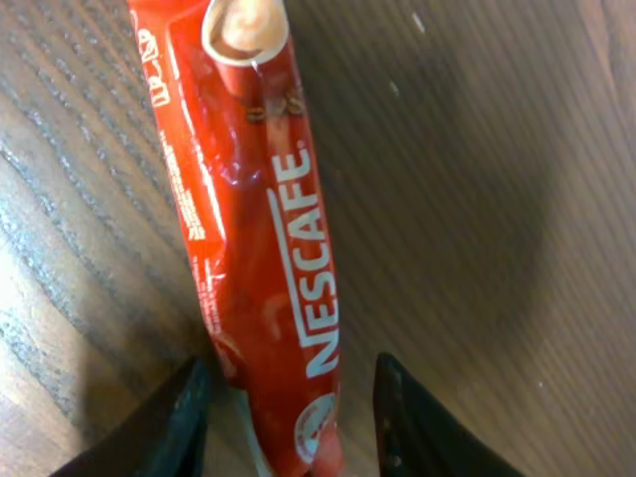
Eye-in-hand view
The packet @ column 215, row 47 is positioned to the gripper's left.
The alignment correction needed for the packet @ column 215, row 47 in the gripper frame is 0.011 m to the left and 0.070 m up.
